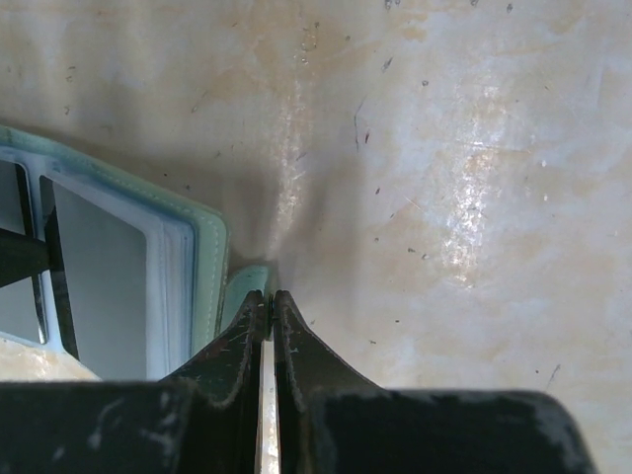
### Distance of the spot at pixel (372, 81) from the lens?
Roughly 14.0 centimeters from the viewpoint.

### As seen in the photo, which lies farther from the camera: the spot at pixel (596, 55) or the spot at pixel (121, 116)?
That's the spot at pixel (121, 116).

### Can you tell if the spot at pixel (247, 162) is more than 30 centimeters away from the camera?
no

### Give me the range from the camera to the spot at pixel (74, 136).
I'd say 15.8 centimeters.

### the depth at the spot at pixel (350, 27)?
About 13.5 centimeters from the camera.

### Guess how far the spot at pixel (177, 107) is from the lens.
That's 15.0 centimeters.

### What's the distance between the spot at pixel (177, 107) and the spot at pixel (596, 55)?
Roughly 13.3 centimeters in a straight line.

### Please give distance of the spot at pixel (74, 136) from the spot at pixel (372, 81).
Around 11.4 centimeters.

